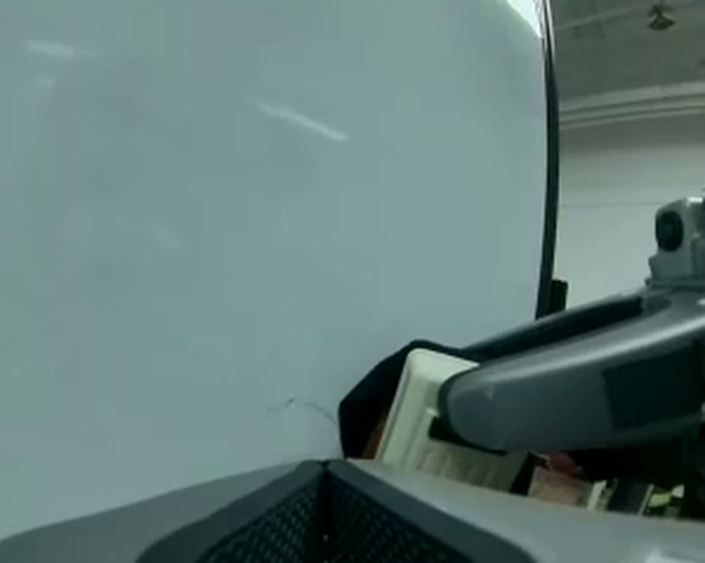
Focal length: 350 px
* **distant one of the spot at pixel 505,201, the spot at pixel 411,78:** The spot at pixel 505,201
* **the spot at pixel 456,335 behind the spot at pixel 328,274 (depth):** 6 cm
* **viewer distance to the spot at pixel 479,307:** 24 cm
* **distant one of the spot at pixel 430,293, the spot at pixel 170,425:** The spot at pixel 430,293
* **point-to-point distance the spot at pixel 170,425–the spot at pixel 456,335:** 18 cm
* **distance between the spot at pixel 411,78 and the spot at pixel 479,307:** 16 cm
